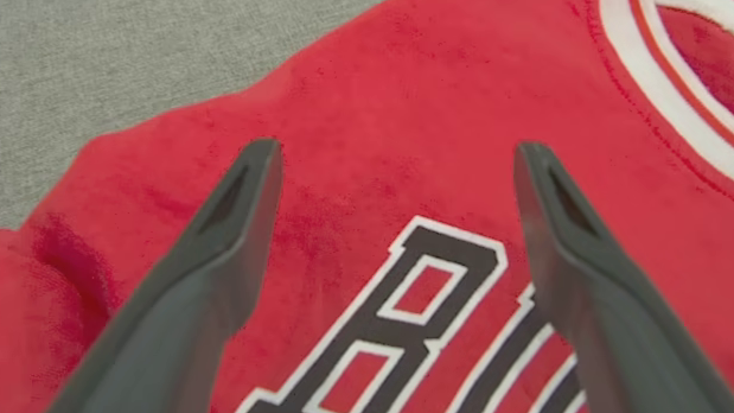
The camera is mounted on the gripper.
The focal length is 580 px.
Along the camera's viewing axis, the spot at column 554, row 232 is 3.3 in out.
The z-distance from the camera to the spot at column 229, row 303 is 3.3 in.
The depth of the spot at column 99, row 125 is 7.3 in.
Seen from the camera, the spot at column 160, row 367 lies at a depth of 2.7 in.
